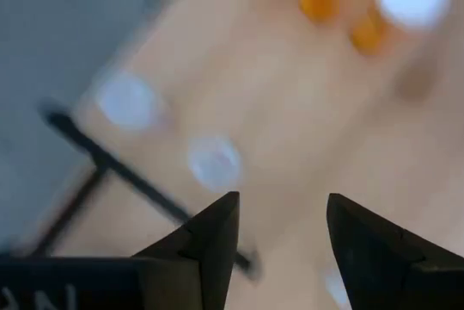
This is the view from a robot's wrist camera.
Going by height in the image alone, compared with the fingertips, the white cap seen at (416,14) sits higher.
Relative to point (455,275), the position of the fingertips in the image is higher.
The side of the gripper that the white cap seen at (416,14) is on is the right.
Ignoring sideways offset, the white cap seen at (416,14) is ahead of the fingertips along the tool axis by 11 cm.
